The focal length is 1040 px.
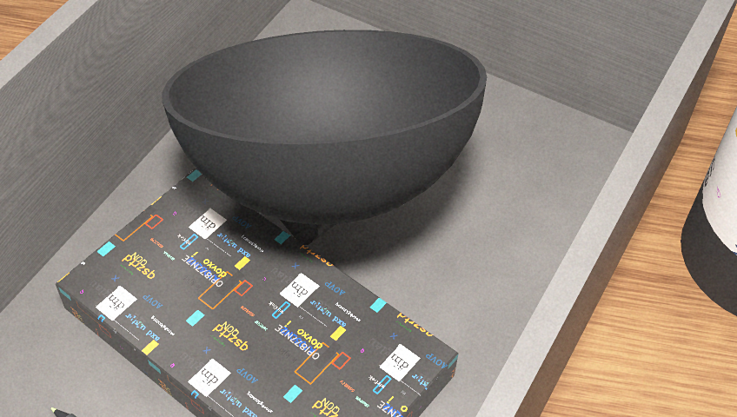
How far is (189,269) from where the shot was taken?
494 millimetres

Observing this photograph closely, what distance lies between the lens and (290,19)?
0.634 m

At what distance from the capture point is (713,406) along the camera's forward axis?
487mm

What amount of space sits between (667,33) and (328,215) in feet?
0.698

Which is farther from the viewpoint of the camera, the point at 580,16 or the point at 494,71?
the point at 494,71

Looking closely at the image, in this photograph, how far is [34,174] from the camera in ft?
1.578

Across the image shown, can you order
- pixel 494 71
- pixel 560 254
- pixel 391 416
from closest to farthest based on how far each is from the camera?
pixel 391 416 → pixel 560 254 → pixel 494 71

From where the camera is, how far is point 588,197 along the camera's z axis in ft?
1.825

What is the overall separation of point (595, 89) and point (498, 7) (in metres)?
0.070

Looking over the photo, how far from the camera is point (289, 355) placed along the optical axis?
467 mm

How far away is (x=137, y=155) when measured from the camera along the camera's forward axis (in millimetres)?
558

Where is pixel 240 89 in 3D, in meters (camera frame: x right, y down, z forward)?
(-0.063, -0.059, 0.511)

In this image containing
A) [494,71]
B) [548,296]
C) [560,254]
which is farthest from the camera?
[494,71]

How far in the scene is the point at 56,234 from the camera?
519 mm

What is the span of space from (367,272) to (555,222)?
0.104 metres

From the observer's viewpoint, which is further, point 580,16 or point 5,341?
point 580,16

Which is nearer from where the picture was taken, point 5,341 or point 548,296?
point 548,296

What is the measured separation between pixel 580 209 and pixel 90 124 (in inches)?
10.03

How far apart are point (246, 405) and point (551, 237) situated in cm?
18.6

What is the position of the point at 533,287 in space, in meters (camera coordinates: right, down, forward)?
(0.083, 0.039, 0.521)

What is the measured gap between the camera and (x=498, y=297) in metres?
0.516

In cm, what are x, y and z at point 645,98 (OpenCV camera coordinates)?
(15.0, -5.9, 56.2)

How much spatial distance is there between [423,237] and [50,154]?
189 mm
